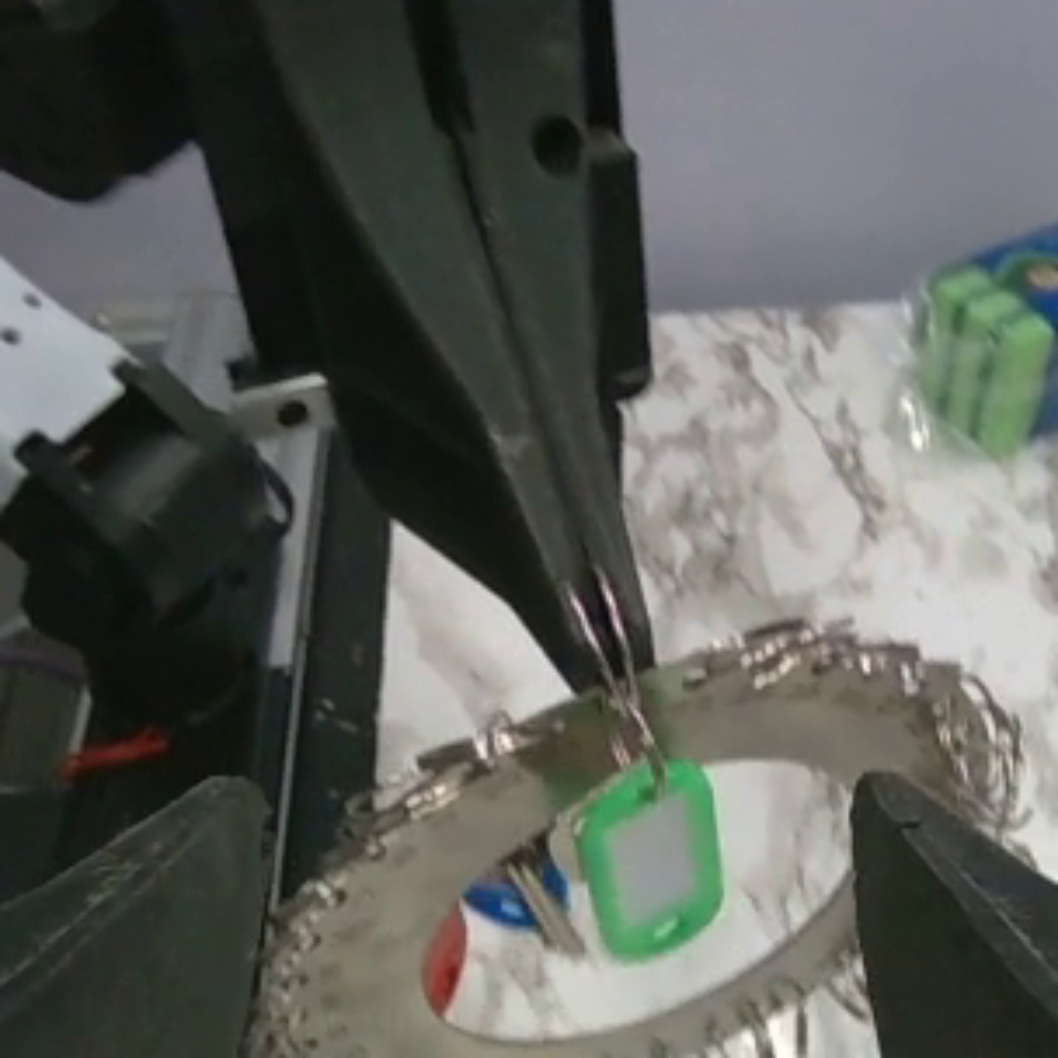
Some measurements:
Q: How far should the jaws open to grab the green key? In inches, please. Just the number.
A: 0.8
